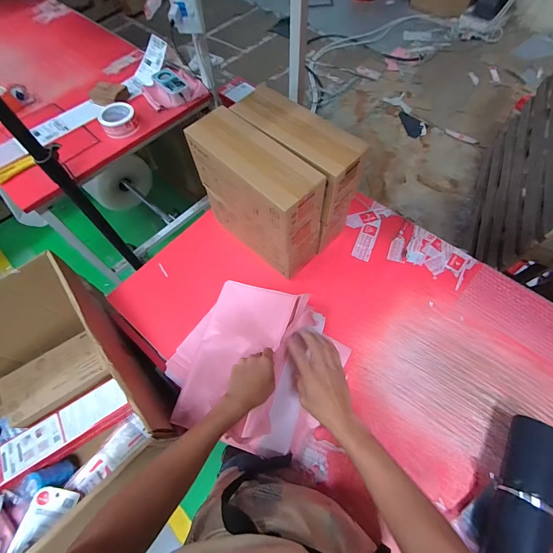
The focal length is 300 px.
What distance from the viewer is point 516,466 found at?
535mm

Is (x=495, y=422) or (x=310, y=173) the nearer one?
(x=310, y=173)

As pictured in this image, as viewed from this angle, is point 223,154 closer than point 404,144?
Yes

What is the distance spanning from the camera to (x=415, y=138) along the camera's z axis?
2.20 meters

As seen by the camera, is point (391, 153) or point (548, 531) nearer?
point (548, 531)

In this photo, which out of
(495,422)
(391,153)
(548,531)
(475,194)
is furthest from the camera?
(391,153)

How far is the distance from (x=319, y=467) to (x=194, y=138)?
689 millimetres

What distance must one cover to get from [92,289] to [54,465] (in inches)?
18.69

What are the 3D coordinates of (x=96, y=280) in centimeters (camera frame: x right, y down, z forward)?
(-117.9, 2.5, 197.7)

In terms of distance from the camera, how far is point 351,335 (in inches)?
27.45

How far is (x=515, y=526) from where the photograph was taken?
0.49 metres

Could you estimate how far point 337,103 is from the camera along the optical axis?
7.695ft

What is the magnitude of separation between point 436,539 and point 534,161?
173.4cm

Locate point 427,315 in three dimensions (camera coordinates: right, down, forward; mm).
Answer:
(365, 95, 729)

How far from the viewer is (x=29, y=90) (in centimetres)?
103.3

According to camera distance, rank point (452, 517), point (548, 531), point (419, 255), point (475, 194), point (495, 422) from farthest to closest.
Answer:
point (475, 194) → point (419, 255) → point (495, 422) → point (452, 517) → point (548, 531)

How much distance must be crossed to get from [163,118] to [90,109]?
273 mm

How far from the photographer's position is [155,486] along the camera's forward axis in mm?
389

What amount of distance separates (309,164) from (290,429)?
0.50 metres

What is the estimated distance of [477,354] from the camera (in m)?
0.68

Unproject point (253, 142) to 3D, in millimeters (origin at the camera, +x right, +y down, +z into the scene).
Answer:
(-45, -258, 580)

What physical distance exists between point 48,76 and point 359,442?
1.56 meters

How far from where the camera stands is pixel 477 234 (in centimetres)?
171.1
